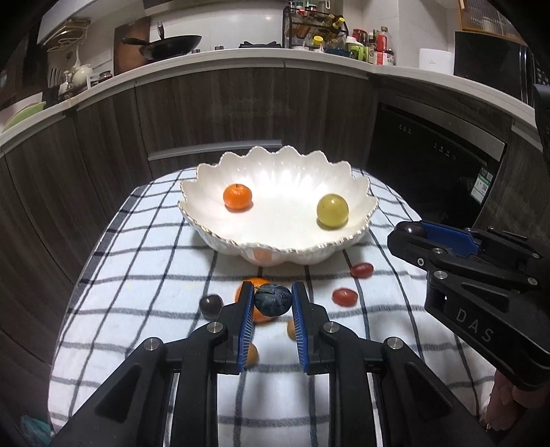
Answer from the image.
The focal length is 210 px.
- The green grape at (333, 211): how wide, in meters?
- From the image, the width of the green grape at (333, 211) is estimated at 0.046 m.
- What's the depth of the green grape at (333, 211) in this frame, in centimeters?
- The green grape at (333, 211) has a depth from the camera of 28.3 cm.
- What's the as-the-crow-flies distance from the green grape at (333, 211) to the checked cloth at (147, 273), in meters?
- The distance from the green grape at (333, 211) to the checked cloth at (147, 273) is 0.265 m.
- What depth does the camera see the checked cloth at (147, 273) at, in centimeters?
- The checked cloth at (147, 273) lies at roughly 24.1 cm from the camera.
